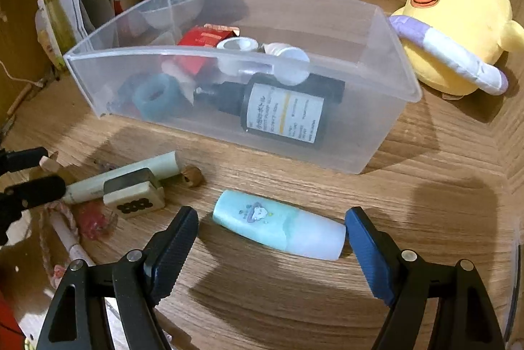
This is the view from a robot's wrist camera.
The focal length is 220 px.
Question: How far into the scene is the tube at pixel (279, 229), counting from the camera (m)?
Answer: 0.106 metres.

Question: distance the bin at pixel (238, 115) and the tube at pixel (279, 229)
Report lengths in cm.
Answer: Straight line: 6.9 centimetres.

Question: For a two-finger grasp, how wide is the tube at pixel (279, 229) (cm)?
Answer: That'd be about 2.5 centimetres.

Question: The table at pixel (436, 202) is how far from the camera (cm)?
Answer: Around 12.7 centimetres.

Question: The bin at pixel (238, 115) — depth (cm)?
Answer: The bin at pixel (238, 115) sits about 13.1 centimetres away.

